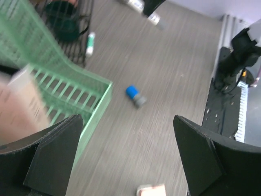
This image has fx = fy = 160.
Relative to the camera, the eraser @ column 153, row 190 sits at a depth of 34.3 cm.
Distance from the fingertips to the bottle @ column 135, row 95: 30.3 cm.
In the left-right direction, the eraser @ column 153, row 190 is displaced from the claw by 5.2 cm right.
